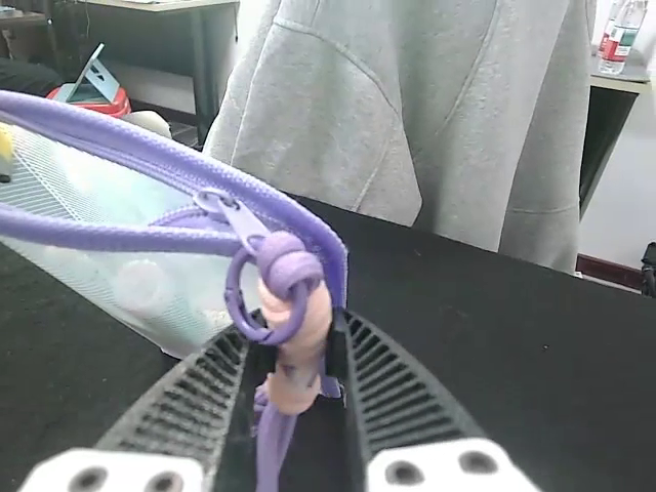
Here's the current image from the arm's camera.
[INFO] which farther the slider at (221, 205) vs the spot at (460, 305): The spot at (460, 305).
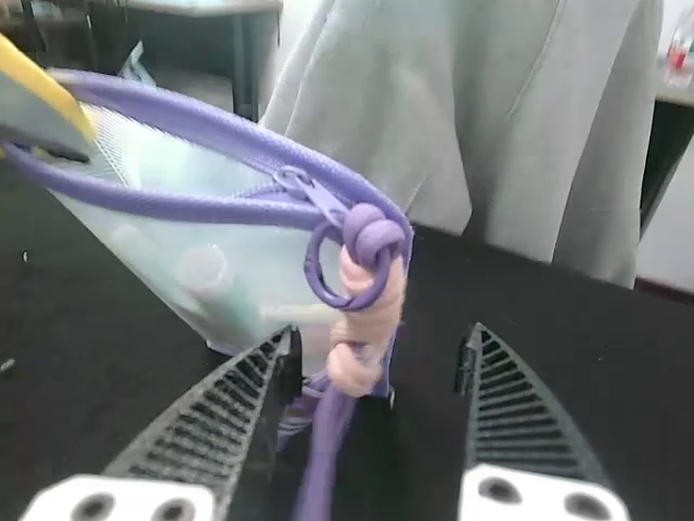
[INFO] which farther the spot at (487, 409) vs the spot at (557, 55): The spot at (557, 55).
